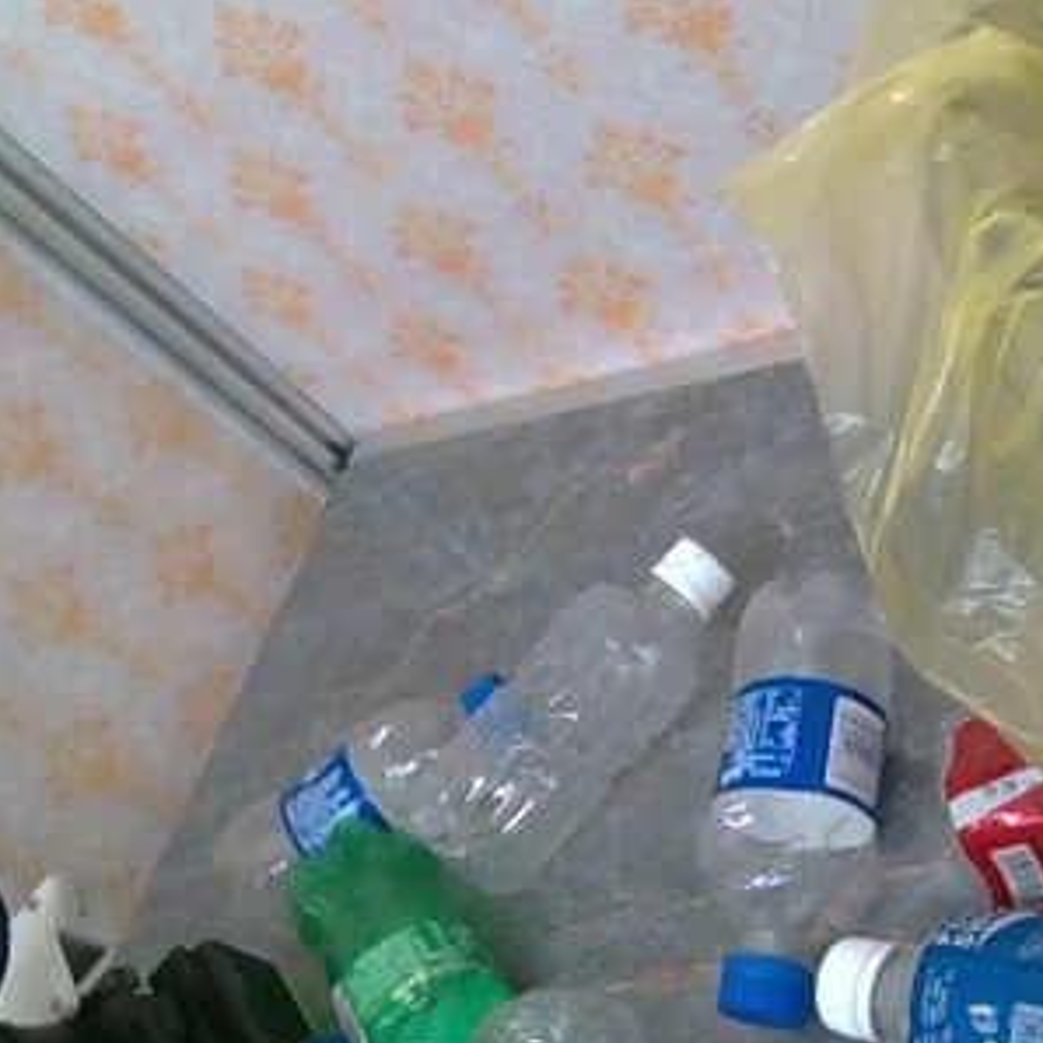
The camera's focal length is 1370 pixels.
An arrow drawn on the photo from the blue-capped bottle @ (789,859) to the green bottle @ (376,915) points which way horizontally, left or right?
left
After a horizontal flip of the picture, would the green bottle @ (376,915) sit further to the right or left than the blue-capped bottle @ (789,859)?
right
